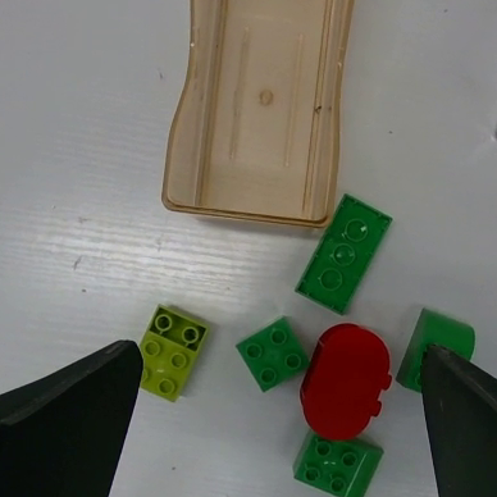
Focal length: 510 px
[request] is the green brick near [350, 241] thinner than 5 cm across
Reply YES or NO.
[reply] YES
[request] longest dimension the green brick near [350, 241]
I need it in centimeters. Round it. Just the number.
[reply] 6
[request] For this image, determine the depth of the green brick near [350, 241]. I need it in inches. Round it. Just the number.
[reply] 12
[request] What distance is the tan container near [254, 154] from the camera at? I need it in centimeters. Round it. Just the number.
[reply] 30
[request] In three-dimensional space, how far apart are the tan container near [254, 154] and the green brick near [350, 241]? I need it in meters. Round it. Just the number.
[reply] 0.08
